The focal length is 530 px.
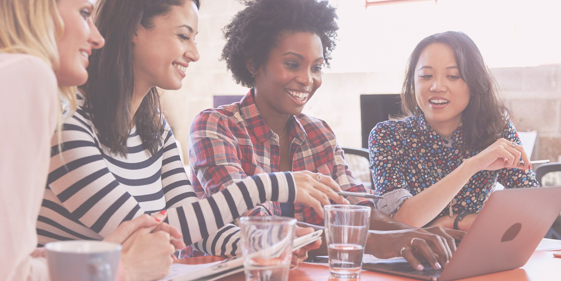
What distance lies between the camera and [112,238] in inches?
32.7

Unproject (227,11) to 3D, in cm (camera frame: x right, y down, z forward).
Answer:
(-44, -107, 436)

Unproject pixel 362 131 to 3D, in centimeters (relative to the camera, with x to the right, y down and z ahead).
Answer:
(39, -4, 250)

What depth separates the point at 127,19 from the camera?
1183 millimetres

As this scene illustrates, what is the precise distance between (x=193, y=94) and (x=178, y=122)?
28 cm

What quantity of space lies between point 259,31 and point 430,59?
59 cm

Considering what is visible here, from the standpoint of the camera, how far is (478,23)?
3.66 metres

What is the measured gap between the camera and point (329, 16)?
67.0 inches

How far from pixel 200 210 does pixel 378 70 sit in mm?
3122

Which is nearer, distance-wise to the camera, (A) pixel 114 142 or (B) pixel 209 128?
(A) pixel 114 142

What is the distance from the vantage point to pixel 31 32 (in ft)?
2.36

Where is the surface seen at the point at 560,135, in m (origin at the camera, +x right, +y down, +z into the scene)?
(1.82, -0.03, 3.42)

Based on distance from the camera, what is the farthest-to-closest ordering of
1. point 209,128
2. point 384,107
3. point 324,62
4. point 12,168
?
point 384,107, point 324,62, point 209,128, point 12,168

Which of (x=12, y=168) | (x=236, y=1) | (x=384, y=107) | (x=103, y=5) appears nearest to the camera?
(x=12, y=168)

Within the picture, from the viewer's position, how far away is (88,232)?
1025mm

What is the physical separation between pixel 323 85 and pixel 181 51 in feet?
9.53

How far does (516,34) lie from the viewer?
3535mm

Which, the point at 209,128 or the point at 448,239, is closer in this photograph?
the point at 448,239

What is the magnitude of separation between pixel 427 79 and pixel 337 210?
106cm

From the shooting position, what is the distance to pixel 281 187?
92 centimetres

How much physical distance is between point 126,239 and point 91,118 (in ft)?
1.17

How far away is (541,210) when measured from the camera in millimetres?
961

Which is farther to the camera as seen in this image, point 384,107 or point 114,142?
point 384,107
